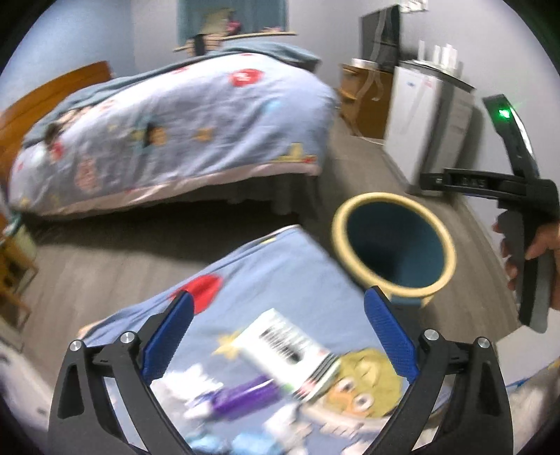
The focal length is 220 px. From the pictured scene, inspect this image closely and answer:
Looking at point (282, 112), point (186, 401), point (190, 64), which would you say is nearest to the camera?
point (186, 401)

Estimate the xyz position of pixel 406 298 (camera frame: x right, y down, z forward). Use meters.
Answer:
(0.195, 0.103, 0.282)

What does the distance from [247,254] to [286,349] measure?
18.0 centimetres

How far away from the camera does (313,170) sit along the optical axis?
39.7 centimetres

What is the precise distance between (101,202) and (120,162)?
0.681ft

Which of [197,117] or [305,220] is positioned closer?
[197,117]

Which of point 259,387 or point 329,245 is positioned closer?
point 259,387

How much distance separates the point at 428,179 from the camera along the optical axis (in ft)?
0.614

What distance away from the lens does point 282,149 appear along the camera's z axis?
1.281ft

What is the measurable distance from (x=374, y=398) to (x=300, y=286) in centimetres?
21.4

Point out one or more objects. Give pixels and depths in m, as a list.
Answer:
- white barcoded packet (291, 354): 0.249 m
- purple wrapper (245, 396): 0.206 m
- blue cartoon blanket (273, 280): 0.347 m

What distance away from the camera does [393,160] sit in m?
0.997

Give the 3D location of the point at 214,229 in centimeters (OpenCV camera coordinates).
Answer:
(-23.6, -0.8, 75.5)

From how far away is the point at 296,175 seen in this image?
21.59 inches

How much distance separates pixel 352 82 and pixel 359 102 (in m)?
0.186

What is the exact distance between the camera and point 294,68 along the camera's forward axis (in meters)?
0.439

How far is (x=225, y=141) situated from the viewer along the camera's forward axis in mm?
448

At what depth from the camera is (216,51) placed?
21.40 inches
